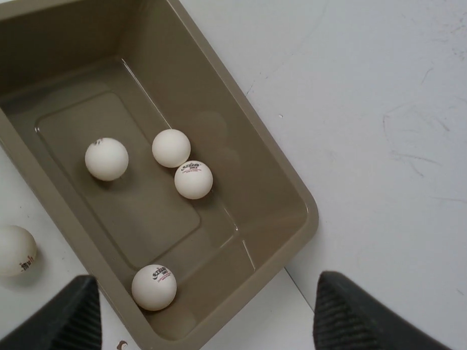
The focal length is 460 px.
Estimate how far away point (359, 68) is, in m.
0.37
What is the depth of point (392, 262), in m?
0.43
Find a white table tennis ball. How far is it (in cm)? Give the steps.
Pixel: (106, 154)
Endpoints: (95, 141), (119, 177)
Size in pixels = sqrt((119 - 95)**2 + (177 - 141)**2) = 43 px
Real size ~ 3.9 cm
Depth = focal length * real size / size in pixels = 460 * 3.9 / 43 = 41.7 cm
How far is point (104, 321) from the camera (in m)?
0.40
